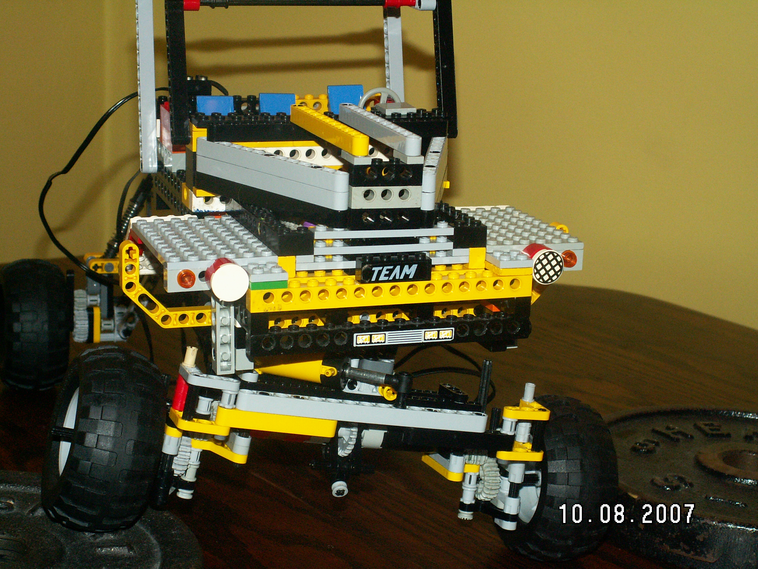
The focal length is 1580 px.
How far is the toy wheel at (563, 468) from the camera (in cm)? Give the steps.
Opposite edges: (588, 405), (543, 561)
Actual span: about 7.9 cm
Span in the image = sqrt((588 - 543)^2 + (561 - 405)^2) = 162 px
Depth = focal length * actual span / span in the image = 1580 * 7.9 / 162 = 77.0 cm
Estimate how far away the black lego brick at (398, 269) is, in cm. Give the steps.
Opposite edges: (356, 270), (431, 265)
Actual span: about 3.3 cm
Span in the image = sqrt((431 - 356)^2 + (270 - 265)^2) = 75 px
Depth = focal length * actual span / span in the image = 1580 * 3.3 / 75 = 69.5 cm
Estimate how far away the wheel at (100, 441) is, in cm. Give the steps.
Opposite edges: (122, 348), (89, 531)
Actual span: about 8.1 cm
Span in the image = sqrt((122 - 89)^2 + (531 - 348)^2) = 186 px
Depth = focal length * actual span / span in the image = 1580 * 8.1 / 186 = 68.8 cm
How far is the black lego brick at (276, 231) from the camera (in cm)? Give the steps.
Opposite edges: (228, 212), (313, 251)
Actual span: about 4.2 cm
Span in the image = sqrt((313 - 228)^2 + (251 - 212)^2) = 94 px
Depth = focal length * actual span / span in the image = 1580 * 4.2 / 94 = 70.6 cm
